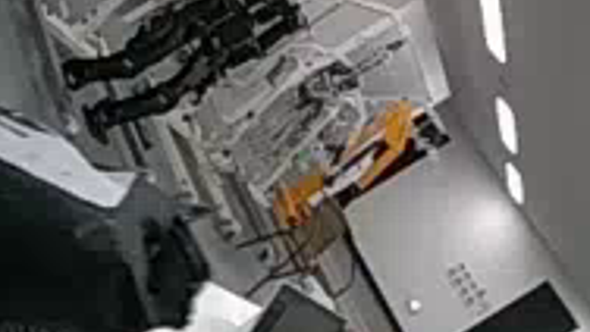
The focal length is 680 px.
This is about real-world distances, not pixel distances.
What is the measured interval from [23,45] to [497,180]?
22.543ft

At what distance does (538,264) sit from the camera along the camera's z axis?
8614 mm

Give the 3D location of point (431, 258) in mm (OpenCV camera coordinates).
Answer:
(1734, 1153, 8638)

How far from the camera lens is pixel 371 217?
8.776 m

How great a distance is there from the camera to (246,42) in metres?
3.166

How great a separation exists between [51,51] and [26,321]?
335.0cm

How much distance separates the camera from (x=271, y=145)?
561.4cm

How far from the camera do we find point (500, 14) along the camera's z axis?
575.3 centimetres

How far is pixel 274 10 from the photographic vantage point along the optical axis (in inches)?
123.48

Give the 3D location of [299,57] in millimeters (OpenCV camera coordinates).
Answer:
(43, -824, 5117)

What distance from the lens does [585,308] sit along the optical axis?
848.9cm

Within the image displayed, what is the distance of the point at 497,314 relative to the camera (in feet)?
27.935

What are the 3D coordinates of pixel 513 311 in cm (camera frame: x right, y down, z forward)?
(272.9, 180.9, 851.2)

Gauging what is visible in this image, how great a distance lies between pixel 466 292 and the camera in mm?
8512
